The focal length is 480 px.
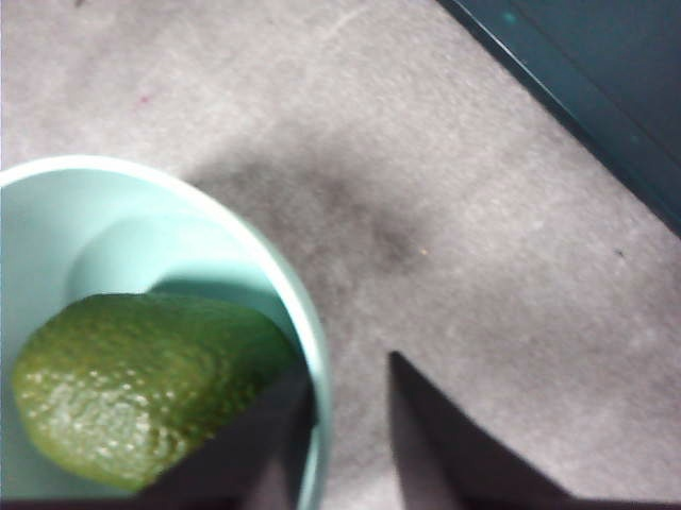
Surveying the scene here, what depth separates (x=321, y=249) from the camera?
161 mm

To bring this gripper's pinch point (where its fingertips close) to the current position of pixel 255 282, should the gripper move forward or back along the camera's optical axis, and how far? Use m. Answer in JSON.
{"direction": "forward", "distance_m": 0.023}

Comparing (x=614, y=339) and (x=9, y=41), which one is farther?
(x=9, y=41)

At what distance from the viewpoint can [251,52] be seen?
0.162 m

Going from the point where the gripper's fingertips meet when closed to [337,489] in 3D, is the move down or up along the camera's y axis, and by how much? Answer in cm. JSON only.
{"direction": "down", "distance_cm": 5.1}

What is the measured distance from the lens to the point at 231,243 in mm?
144

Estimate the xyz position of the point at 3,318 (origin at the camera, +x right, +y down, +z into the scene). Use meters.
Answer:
(-0.099, 0.019, 0.137)

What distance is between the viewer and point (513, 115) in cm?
14.7

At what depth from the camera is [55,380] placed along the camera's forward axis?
0.380 feet

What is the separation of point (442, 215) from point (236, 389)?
0.266 feet

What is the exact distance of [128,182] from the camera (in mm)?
122

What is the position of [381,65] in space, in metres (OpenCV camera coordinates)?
(0.010, -0.060, 0.154)

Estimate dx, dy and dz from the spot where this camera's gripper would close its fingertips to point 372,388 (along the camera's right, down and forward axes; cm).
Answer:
(0.7, 1.5, 3.7)

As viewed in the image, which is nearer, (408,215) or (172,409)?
(172,409)

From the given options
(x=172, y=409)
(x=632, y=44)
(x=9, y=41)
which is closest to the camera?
(x=172, y=409)

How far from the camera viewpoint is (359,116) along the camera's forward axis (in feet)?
0.512

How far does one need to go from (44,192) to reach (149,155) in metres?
0.052

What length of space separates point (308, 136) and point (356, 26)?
0.038 metres

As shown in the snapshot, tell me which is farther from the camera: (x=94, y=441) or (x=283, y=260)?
(x=283, y=260)

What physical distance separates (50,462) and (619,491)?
0.173 m

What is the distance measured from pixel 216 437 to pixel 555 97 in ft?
0.415

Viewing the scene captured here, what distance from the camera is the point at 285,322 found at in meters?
0.145

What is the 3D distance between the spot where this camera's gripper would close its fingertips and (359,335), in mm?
37

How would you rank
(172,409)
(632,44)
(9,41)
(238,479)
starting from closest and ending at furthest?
(238,479) → (172,409) → (632,44) → (9,41)

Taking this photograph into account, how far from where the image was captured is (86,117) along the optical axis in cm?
17.5

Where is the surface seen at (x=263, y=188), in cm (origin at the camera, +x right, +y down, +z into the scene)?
(-2.9, -2.2, 16.4)

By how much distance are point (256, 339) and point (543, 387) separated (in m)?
0.089
